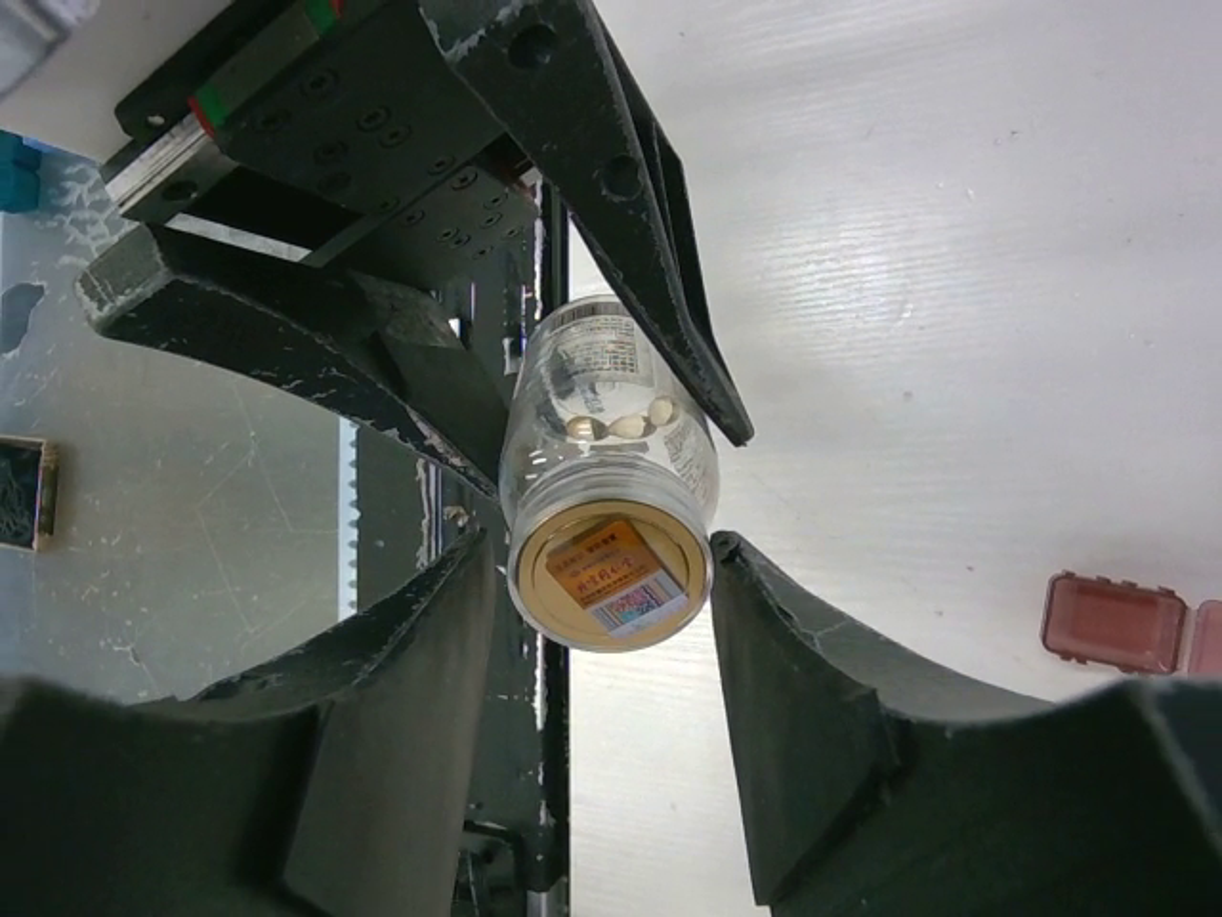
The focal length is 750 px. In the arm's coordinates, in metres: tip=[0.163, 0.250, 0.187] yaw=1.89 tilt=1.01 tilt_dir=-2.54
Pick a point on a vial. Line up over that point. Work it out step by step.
Vial: pixel (608, 459)
Going straight down, the gripper lands at: (601, 545)
Offset right in the picture: about 0.004 m
Offset up in the picture: about 0.016 m
Picture right, in the arm's axes = (cos(yaw), sin(yaw)) = (cos(1.89), sin(1.89)) = (-0.314, 0.949)
Picture up, in the arm's axes = (-sin(yaw), cos(yaw)) = (-0.949, -0.314)
Move = offset right * picture right + offset up * picture up = 0.004 * (-0.314, 0.949) + 0.016 * (-0.949, -0.314) = (-0.016, -0.001) m
New position = tip + move = (0.163, 0.250) + (-0.016, -0.001) = (0.147, 0.249) m
Length of the move = sqrt((-0.016)^2 + (-0.001)^2) = 0.016 m
Lined up before moving (within 0.02 m)? 0.016 < 0.02, so yes
